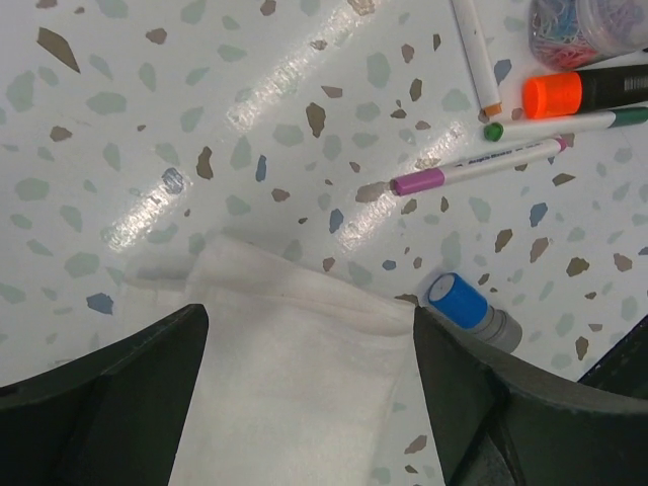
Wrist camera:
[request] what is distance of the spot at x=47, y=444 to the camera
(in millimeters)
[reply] That's 62 mm.
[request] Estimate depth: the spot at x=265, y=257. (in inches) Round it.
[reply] About 9 in from the camera.
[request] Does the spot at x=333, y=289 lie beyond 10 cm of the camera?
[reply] Yes.
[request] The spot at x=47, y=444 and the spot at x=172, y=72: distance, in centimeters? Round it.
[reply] Best guess: 22 cm.
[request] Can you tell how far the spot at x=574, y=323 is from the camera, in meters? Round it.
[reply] Roughly 0.31 m.
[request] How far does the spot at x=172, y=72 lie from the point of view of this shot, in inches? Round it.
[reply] Roughly 9 in.
